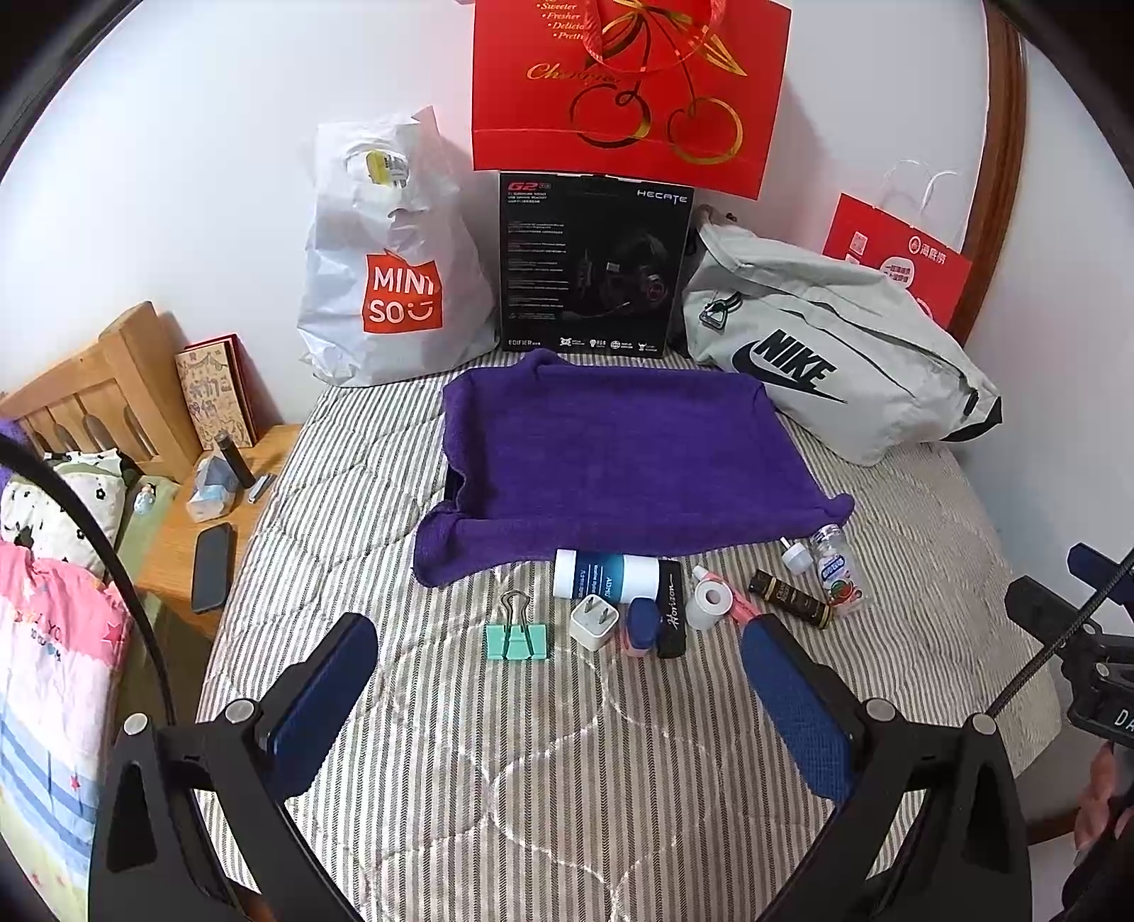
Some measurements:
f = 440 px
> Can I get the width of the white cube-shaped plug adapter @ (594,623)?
Approx. 3.6 centimetres.
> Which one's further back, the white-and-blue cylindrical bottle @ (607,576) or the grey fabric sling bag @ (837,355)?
The grey fabric sling bag.
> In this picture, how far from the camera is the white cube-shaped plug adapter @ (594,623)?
Approx. 28.3 centimetres.
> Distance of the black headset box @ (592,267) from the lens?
Approx. 45.0 centimetres.
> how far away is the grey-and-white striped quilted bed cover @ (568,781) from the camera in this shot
Approx. 23.4 centimetres.
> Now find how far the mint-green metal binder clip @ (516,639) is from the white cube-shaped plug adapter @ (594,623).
Approx. 5.6 centimetres.
